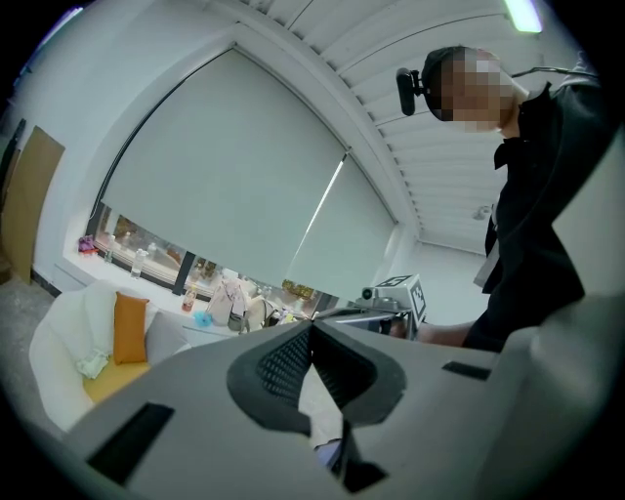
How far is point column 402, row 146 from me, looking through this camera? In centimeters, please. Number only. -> 154.9
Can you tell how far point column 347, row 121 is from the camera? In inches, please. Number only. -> 53.1
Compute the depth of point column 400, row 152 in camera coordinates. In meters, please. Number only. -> 1.641
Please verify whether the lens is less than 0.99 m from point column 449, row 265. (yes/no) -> no
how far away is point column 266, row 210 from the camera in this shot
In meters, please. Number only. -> 1.221
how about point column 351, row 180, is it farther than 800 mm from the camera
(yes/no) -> yes
